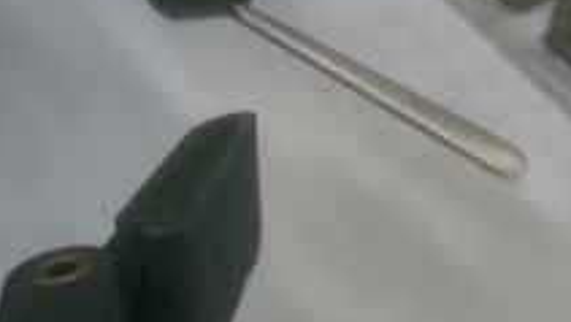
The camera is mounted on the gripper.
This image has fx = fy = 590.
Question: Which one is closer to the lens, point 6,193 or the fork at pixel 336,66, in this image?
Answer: fork at pixel 336,66

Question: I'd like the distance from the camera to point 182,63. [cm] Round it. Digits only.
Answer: 25

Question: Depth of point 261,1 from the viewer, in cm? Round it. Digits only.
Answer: 27

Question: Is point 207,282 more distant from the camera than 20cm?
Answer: no

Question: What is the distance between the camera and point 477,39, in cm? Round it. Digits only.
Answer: 26

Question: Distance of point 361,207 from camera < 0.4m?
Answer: yes

